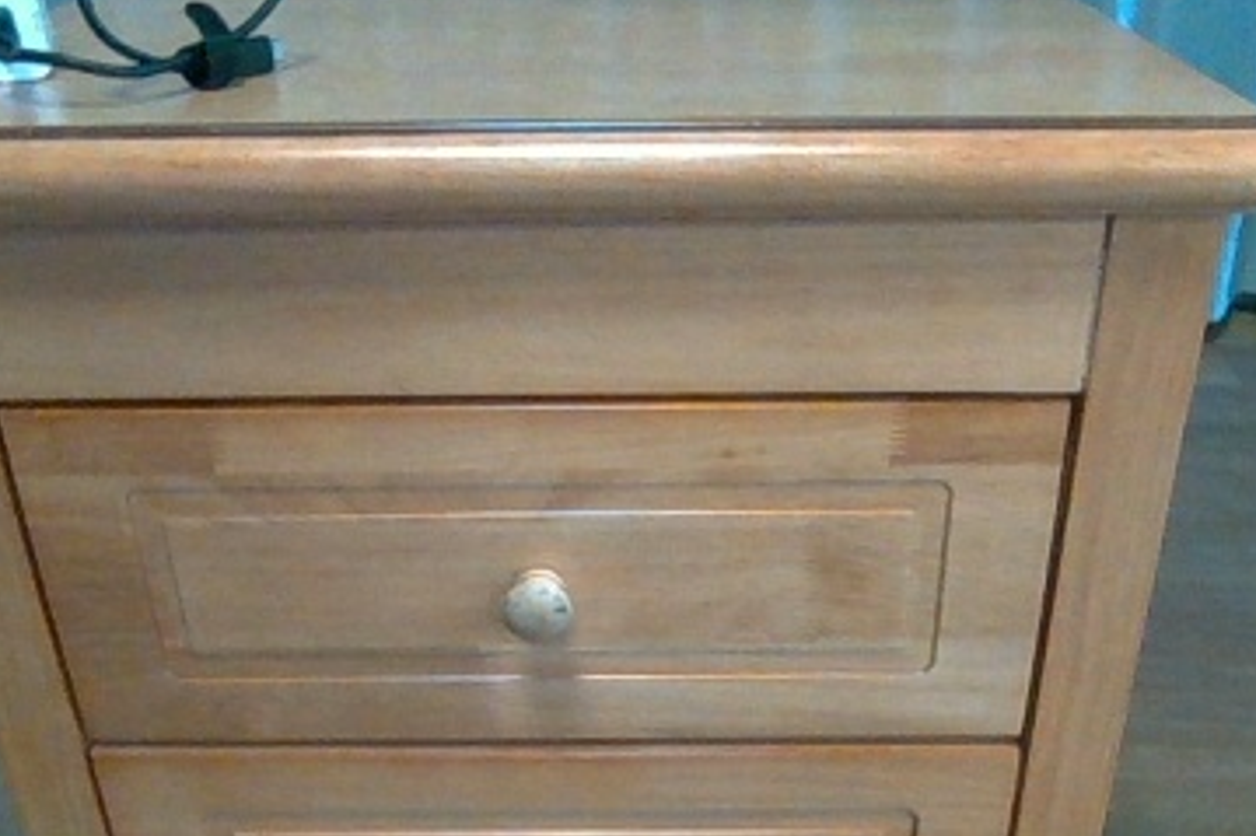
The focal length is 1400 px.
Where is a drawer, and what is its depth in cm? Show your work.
Pixel: (260, 571)
Opposite edges: (41, 575), (1045, 568)
Apparent size = sqrt((1045 - 41)**2 + (575 - 568)**2) = 1004 px
Actual size ~ 36.6 cm
Distance = focal length * actual size / apparent size = 1400 * 36.6 / 1004 = 51.0 cm
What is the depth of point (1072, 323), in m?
0.452
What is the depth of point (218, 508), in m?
0.493
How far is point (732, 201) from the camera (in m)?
0.420
